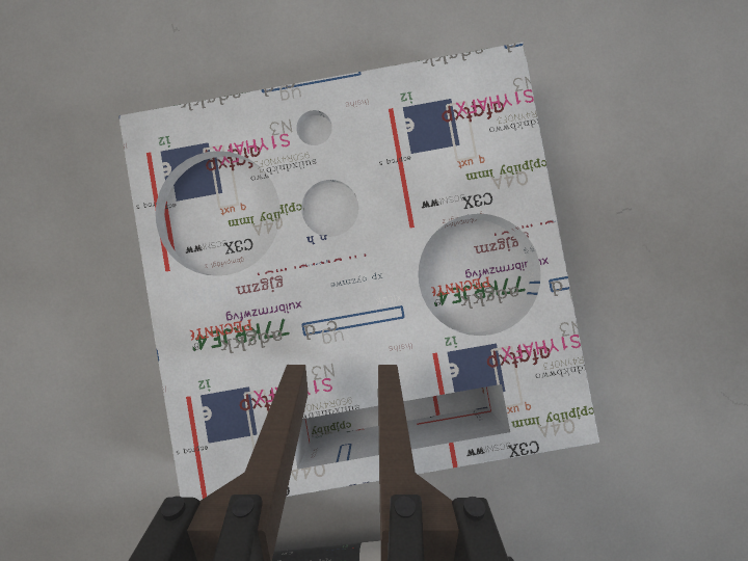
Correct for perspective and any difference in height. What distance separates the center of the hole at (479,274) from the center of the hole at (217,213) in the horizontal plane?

around 0.11 metres

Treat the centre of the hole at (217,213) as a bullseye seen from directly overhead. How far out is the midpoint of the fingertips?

around 0.08 metres

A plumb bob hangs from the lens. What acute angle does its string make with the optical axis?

around 2°

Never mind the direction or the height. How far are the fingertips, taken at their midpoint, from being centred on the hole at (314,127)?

around 0.10 metres

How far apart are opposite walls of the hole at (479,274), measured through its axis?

around 0.05 metres

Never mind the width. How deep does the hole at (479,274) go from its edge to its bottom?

around 0.01 metres

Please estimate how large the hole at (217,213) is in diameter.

around 0.05 metres

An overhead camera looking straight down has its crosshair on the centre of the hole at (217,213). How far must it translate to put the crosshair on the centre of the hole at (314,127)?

around 0.05 metres

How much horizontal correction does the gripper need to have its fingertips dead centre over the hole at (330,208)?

around 0.06 metres

